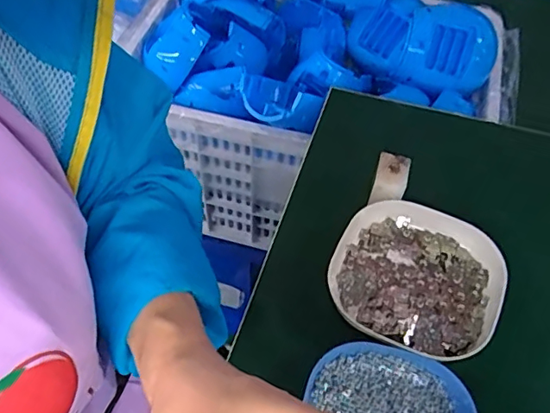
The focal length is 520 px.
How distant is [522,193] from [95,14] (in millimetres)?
533

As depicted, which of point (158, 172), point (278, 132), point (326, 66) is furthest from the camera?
point (326, 66)

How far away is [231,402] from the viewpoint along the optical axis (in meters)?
0.245

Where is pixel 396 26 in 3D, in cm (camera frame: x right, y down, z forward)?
(17.8, -26.5, 77.5)

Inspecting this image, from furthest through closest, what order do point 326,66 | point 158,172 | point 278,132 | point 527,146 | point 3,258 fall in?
point 326,66, point 278,132, point 527,146, point 158,172, point 3,258

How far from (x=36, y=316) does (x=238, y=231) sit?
2.194 feet

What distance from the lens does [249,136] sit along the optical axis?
689mm

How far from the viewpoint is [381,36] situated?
2.602ft

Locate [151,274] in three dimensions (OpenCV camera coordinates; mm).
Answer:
(-77, 42, 317)

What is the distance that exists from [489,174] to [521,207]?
58mm

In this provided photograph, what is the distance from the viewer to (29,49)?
0.764ft

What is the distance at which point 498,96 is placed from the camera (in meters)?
0.747

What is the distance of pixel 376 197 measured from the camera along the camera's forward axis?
505mm

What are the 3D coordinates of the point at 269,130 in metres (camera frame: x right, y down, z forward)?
(-0.007, -0.100, 0.676)

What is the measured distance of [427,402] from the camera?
0.416 metres

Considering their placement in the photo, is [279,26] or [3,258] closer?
[3,258]

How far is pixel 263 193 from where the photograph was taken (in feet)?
2.633

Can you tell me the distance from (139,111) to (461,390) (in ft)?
1.084

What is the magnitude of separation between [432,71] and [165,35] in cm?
39.0

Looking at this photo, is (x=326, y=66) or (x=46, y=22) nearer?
(x=46, y=22)

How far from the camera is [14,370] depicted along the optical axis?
23.9 centimetres

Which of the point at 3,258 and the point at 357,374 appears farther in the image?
the point at 357,374

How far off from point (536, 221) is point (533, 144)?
10.0 centimetres
